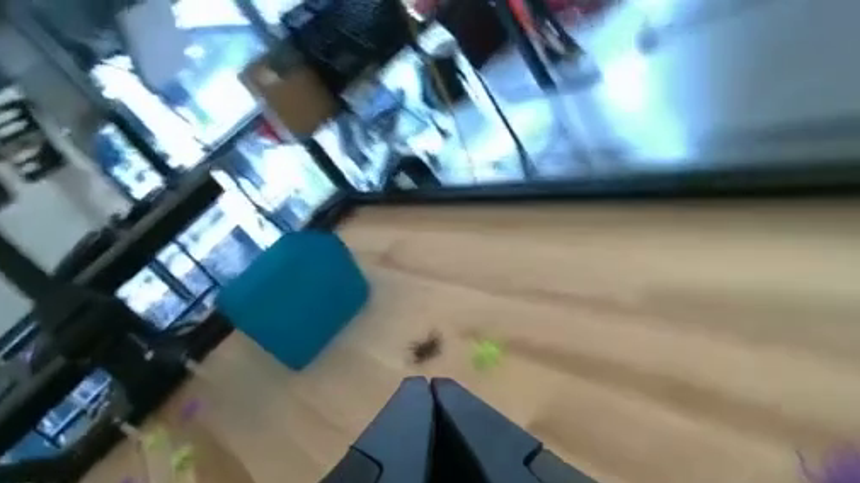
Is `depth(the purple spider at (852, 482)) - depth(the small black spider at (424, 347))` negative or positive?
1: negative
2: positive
1

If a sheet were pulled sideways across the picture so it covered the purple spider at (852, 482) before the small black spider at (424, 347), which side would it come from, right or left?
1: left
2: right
2

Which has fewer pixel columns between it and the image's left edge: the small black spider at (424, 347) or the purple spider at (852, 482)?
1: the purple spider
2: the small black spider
2

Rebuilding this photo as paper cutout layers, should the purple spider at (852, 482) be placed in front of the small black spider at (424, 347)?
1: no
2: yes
2

